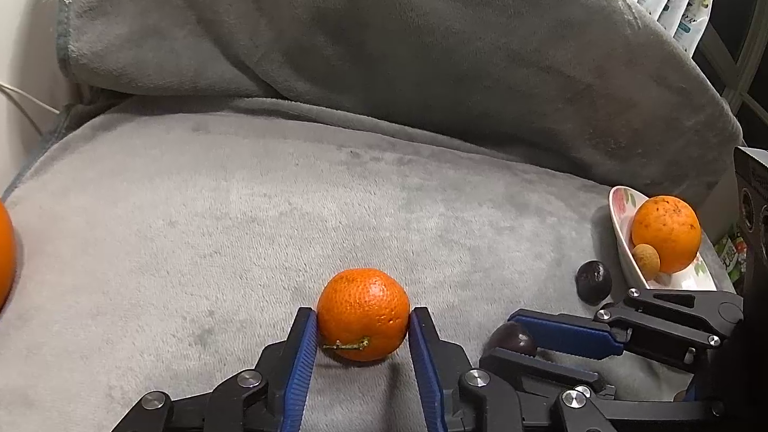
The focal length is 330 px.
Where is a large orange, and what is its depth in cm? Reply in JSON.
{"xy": [362, 309], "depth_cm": 11.1}
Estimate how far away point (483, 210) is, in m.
0.204
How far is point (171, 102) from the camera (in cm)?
21.0
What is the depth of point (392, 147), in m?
0.229
